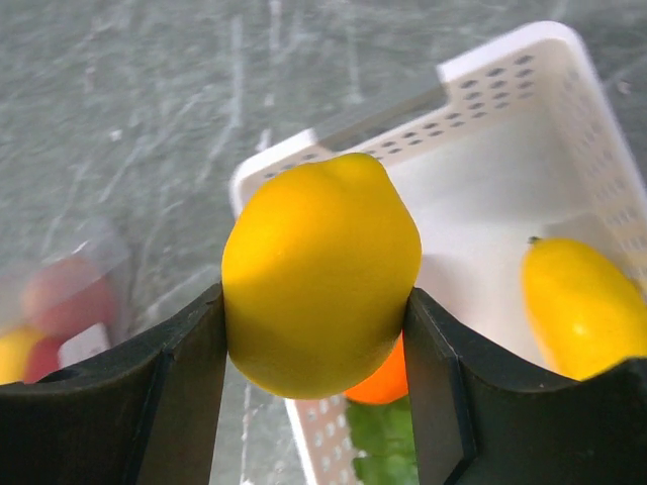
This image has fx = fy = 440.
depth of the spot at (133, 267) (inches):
17
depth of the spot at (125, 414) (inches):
3
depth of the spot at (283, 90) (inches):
14
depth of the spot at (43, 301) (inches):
16
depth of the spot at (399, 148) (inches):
12
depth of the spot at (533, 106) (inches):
11
